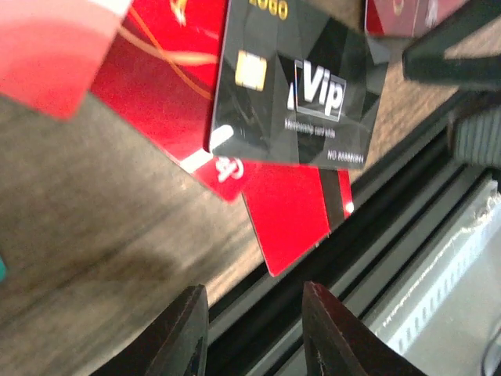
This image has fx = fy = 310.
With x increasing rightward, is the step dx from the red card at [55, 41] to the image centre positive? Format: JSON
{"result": "yes"}
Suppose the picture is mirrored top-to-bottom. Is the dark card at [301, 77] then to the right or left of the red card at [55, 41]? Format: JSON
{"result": "right"}
